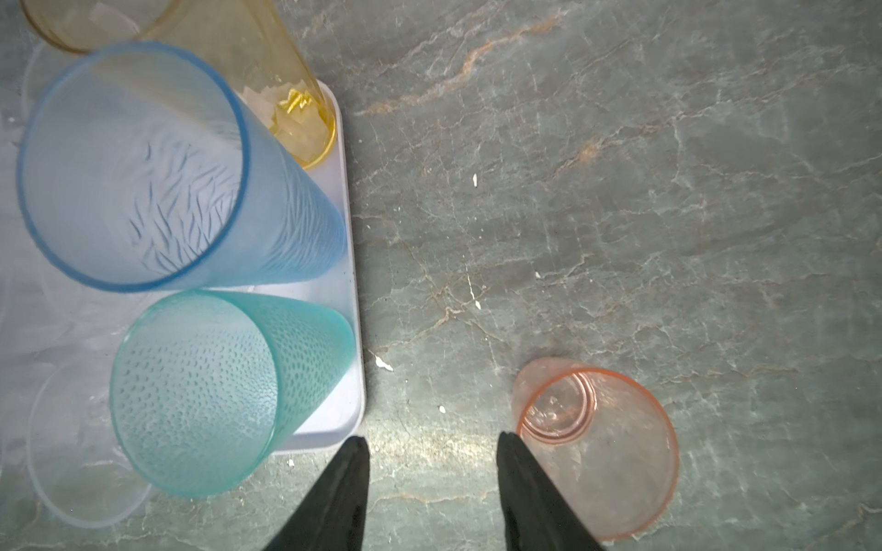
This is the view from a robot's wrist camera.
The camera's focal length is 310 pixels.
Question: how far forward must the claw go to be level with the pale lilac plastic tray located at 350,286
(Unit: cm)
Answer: 15 cm in the pointing direction.

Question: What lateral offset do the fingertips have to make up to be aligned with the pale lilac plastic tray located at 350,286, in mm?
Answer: Should be 58 mm left.

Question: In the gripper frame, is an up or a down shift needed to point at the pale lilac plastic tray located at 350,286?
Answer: It's down in the gripper's frame.

